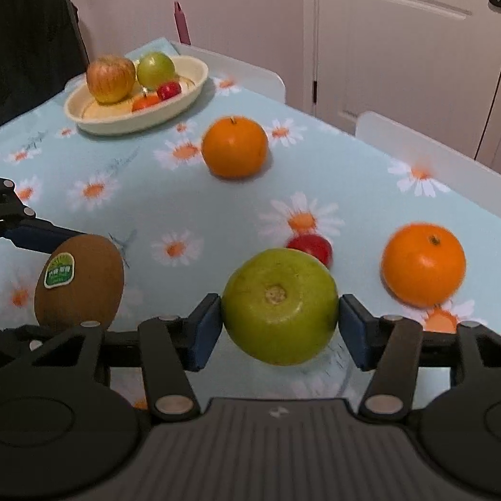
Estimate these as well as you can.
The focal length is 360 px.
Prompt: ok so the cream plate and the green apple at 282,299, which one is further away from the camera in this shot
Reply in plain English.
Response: the cream plate

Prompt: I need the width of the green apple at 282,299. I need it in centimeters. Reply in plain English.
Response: 4.4 centimetres

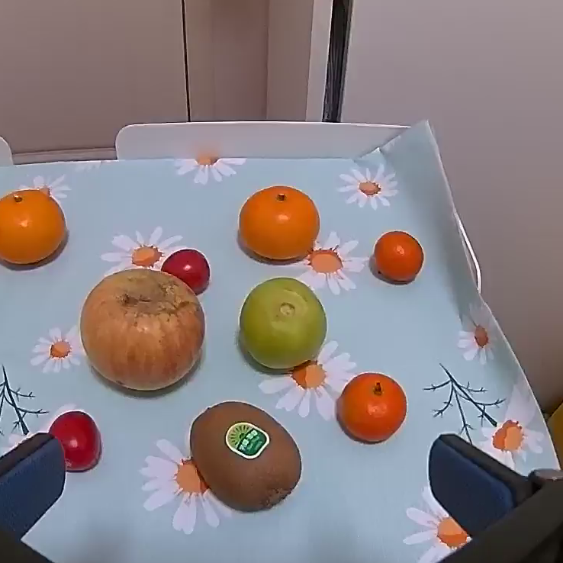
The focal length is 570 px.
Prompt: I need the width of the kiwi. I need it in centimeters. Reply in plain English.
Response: 4.9 centimetres

